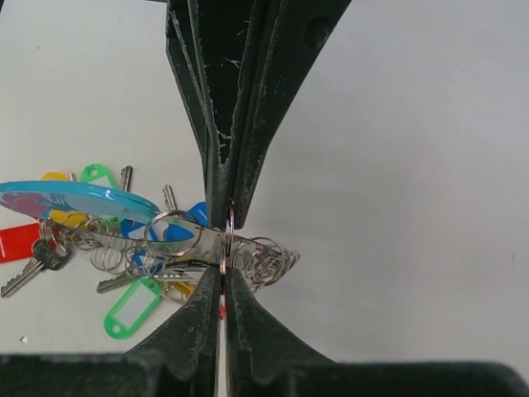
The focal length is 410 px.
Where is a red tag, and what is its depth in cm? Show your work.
Pixel: (8, 243)
Edges: (8, 228), (13, 261)
Apparent size = sqrt((13 - 8)^2 + (261 - 228)^2) = 33 px
True size ≈ 2.3 cm
Depth = focal length * true size / apparent size = 410 * 2.3 / 33 = 28.6 cm
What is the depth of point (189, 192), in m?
0.329
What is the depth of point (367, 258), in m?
0.377
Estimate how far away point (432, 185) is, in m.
0.421
